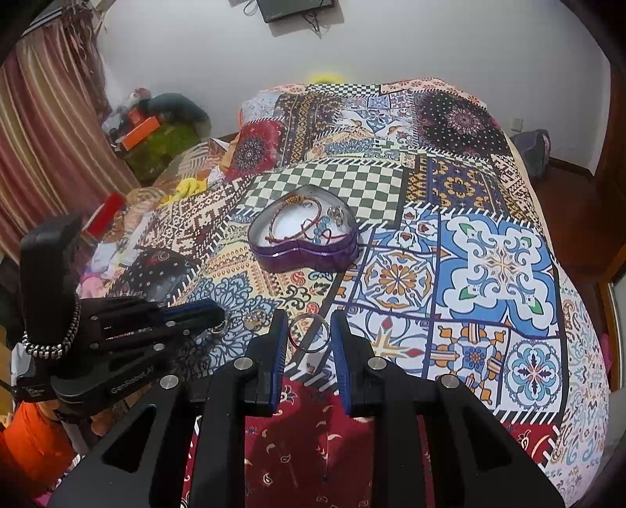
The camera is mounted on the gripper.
Tell me how far it is between point column 305, row 80 and point column 383, row 239. Answer: The real-world distance between point column 305, row 80 and point column 383, row 239 is approximately 138.0 centimetres.
How far does point column 331, row 129 lie from the point of view of this shot? Answer: The camera sees point column 331, row 129 at a depth of 50.5 centimetres.
In this picture, how far from the camera is point column 383, row 239? Answer: The distance between the lens and point column 383, row 239 is 22.4 centimetres.
From the camera's point of view, is point column 141, row 286 or point column 396, row 370 farther away? Answer: Looking at point column 396, row 370 and point column 141, row 286, the one further back is point column 141, row 286.
Which is further off, point column 200, row 261 or point column 305, row 80? Answer: Of point column 200, row 261 and point column 305, row 80, the more distant from the viewpoint is point column 305, row 80.
